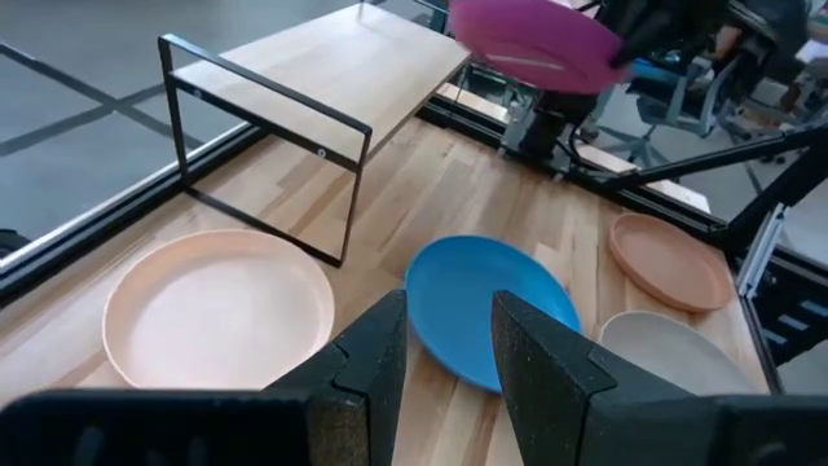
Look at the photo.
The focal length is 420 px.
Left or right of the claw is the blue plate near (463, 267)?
Right.
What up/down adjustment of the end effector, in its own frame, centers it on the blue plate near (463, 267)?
14.8 cm down.
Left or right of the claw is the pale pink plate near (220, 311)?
Left.
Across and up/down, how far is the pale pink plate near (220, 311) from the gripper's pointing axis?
19.2 cm left, then 14.1 cm down.
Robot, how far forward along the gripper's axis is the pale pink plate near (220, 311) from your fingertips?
24.1 cm.
